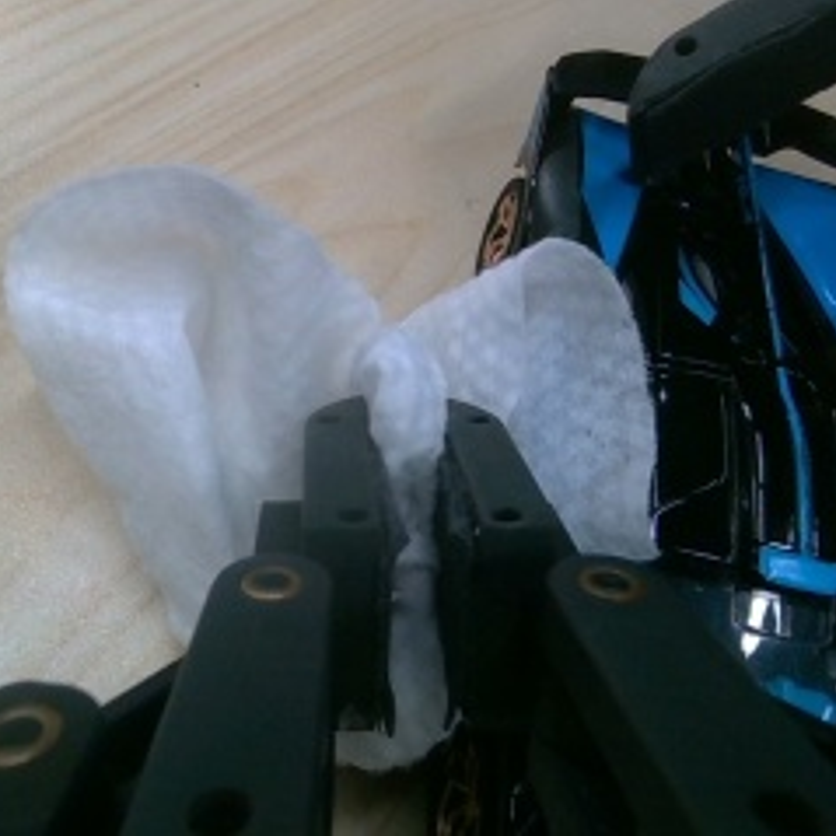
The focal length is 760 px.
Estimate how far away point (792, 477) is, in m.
0.095
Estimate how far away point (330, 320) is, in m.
0.097
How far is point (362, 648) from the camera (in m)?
0.073
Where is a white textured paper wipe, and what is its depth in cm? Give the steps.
Location: (197, 330)
Edges: (129, 534), (608, 272)
Size in pixels = √((608 - 129)² + (534 - 272)²) = 546 px
True size ≈ 6.8 cm
Depth = focal length × true size / size in pixels = 760 × 6.8 / 546 = 9.5 cm
